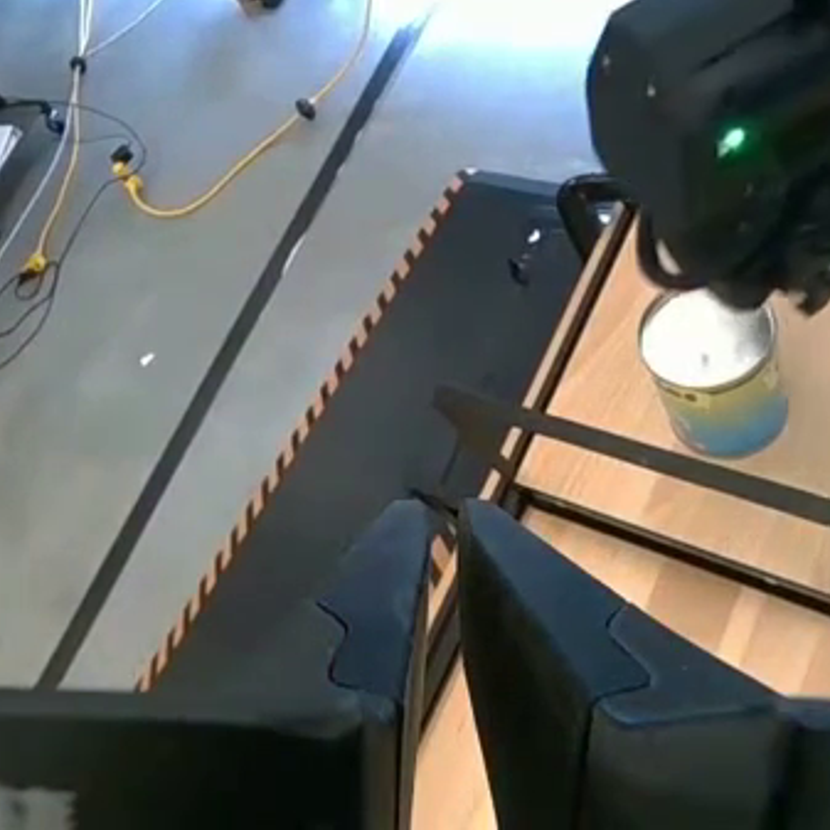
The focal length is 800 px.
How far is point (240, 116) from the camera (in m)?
2.555
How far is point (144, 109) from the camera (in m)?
2.852
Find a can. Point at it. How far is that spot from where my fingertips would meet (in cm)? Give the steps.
Where the fingertips would meet: at (435, 534), depth ≈ 11.0 cm
Can: at (708, 341), depth ≈ 41.5 cm
Ahead = object depth - fingertip depth = 41.5 - 11.0 = 30.5 cm
Right of the fingertips ≈ 17.1 cm
Down from the fingertips ≈ -4.7 cm
Straight-line distance = sqrt(ahead^2 + right^2 + down^2) = sqrt(30.5^2 + 17.1^2 + (-4.7)^2) = 35.3 cm
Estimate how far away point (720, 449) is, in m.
0.465
